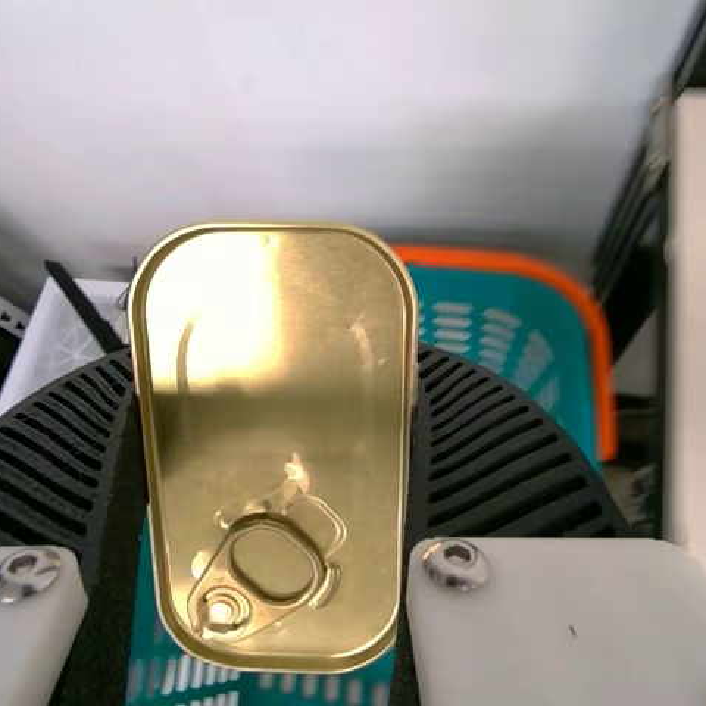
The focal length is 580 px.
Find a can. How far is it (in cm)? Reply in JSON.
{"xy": [275, 331], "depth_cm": 10.7}
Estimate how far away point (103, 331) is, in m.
0.605
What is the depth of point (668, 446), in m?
0.266
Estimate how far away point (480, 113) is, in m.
0.438
